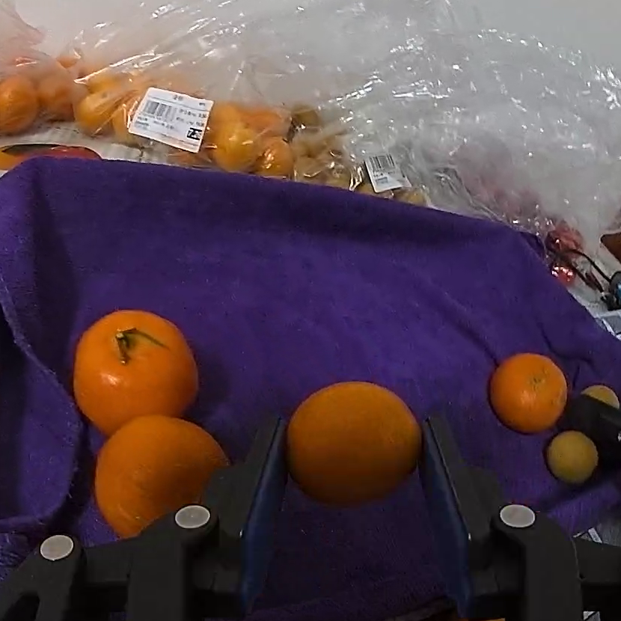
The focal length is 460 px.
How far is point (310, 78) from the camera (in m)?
0.305
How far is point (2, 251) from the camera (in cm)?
13.0
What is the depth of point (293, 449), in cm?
10.8
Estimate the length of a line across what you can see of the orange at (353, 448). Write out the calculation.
Actual span ~ 3.1 cm
Edge pixels: (353, 381), (353, 505)
Span in the image = 505 - 381 = 124 px
